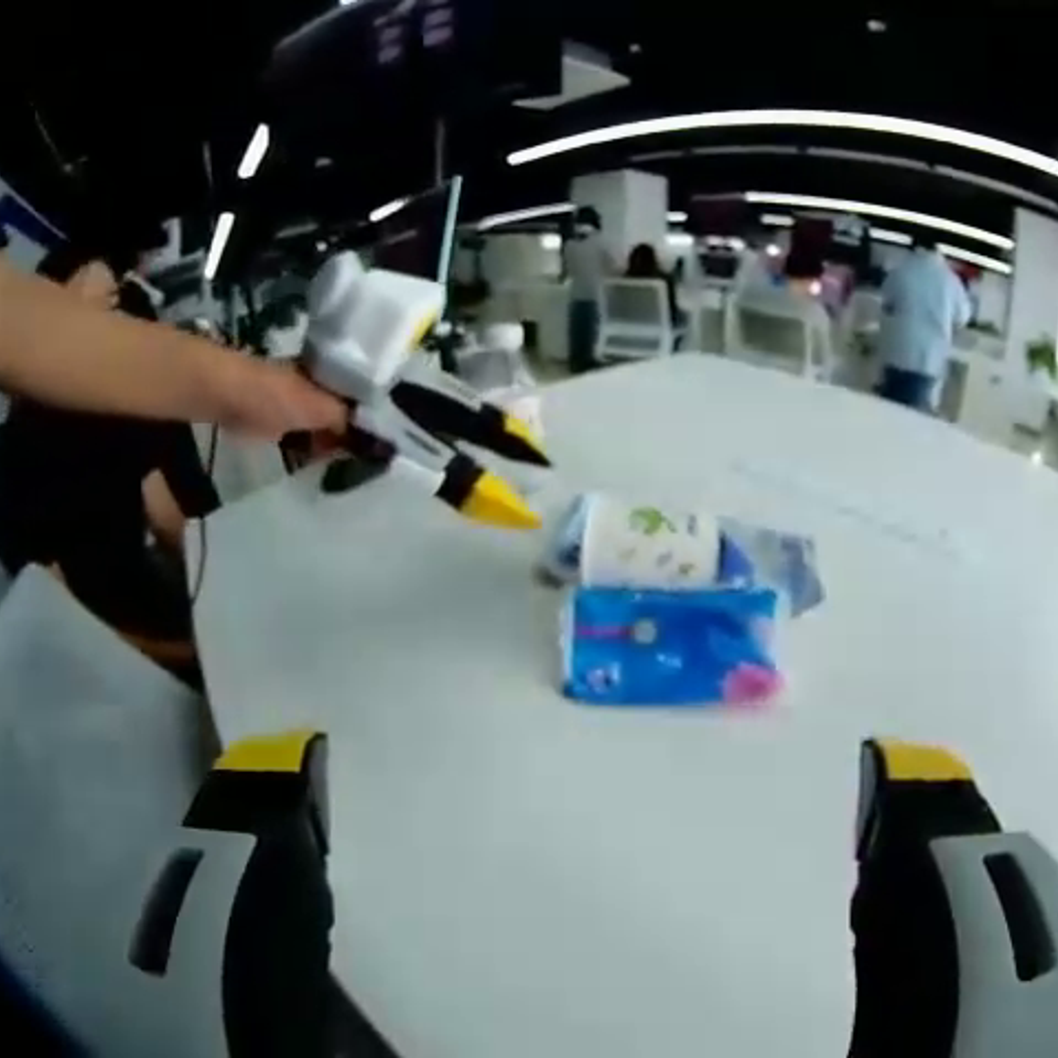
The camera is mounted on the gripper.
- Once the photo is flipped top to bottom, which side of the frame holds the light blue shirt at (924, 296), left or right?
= right
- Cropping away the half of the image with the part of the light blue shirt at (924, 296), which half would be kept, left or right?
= left
